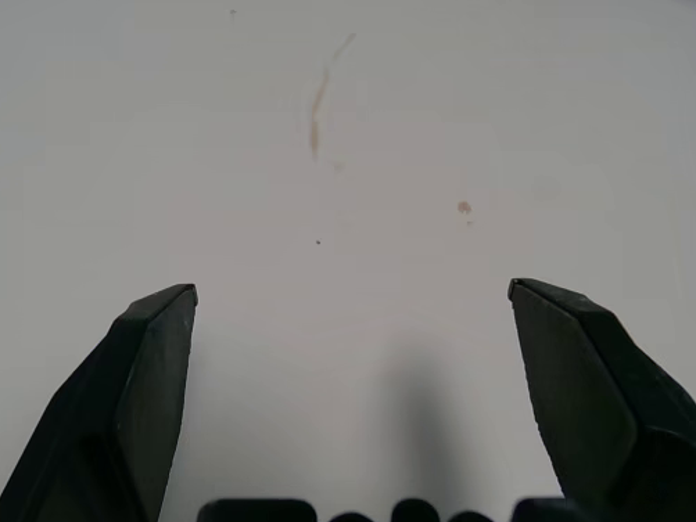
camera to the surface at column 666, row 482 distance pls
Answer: Roughly 7.9 cm.
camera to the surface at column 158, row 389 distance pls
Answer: Roughly 10.1 cm.
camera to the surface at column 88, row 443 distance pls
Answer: Roughly 7.8 cm.
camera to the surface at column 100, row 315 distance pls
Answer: Roughly 19.0 cm.
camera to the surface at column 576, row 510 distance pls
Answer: Roughly 6.1 cm.
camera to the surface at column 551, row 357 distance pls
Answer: Roughly 10.7 cm.
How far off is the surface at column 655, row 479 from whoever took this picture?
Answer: Roughly 8.0 cm.
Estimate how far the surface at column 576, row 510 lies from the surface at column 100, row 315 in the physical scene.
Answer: Roughly 17.3 cm.
